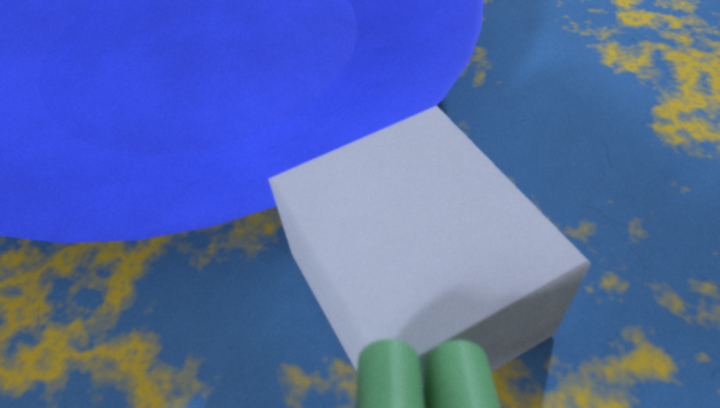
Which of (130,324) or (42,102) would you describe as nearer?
(130,324)

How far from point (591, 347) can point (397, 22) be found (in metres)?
0.149

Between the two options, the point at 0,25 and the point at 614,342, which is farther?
the point at 0,25

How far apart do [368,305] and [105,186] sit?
110mm

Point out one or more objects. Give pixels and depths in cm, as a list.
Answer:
- plate (200, 102): 21.2 cm
- block (426, 244): 12.2 cm

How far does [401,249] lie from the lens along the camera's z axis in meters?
0.122

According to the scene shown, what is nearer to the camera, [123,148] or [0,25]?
[123,148]

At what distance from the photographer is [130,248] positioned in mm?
175

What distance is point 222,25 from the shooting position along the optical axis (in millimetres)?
245

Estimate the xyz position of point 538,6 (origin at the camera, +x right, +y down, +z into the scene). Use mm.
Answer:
(82, -90, 243)

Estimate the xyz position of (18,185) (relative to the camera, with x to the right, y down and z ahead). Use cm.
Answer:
(-11.2, -0.6, 17.5)

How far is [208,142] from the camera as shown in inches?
7.77

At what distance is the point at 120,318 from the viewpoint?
159 millimetres

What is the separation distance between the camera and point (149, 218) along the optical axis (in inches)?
6.15

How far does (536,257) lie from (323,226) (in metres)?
0.049

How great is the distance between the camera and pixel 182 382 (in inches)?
5.73

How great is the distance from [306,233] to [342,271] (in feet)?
0.046

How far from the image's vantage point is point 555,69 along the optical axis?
0.706ft
